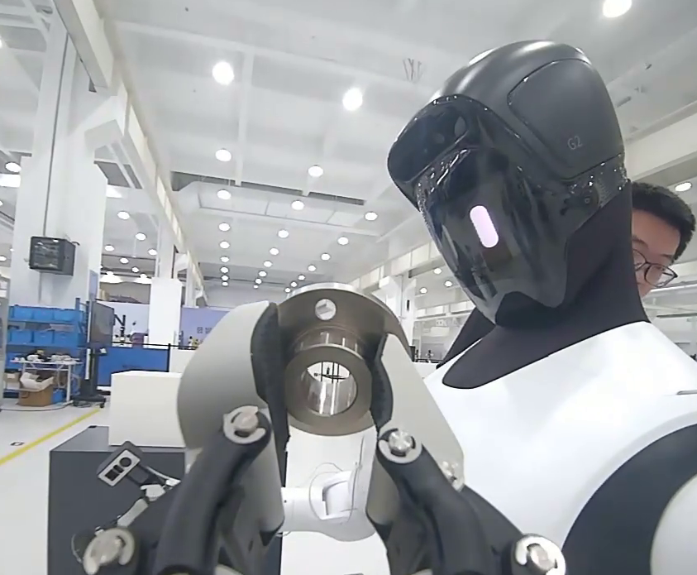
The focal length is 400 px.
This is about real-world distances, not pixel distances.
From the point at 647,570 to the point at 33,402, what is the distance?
761.2 cm

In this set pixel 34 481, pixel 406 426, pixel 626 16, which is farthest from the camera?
pixel 626 16

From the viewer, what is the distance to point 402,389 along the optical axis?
0.104 metres

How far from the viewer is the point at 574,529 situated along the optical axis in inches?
8.76

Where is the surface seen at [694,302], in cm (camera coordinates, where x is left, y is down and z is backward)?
(-650.2, 25.5, -754.3)

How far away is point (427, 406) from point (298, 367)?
0.147ft

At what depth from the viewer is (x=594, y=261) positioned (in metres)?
0.342

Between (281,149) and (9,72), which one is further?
(281,149)

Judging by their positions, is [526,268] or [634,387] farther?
[526,268]

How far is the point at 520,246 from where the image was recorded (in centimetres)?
34.8

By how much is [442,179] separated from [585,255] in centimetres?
13.5

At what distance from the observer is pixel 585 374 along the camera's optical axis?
0.294 metres

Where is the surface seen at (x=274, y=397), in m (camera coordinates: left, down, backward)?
(0.021, 0.032, -0.111)

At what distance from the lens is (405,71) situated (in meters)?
5.144

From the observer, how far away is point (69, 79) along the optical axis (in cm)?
465.7

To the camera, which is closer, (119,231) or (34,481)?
(34,481)

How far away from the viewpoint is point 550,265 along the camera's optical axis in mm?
342

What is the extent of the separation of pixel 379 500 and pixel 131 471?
647 mm

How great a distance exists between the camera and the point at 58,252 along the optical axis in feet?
17.013

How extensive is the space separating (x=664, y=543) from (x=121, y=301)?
8454 mm

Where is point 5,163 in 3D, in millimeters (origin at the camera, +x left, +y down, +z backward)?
(5481, -2034, -6047)

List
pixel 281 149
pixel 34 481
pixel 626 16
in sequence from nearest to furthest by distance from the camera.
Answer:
pixel 34 481, pixel 626 16, pixel 281 149

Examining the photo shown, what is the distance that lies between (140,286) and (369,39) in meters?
5.826
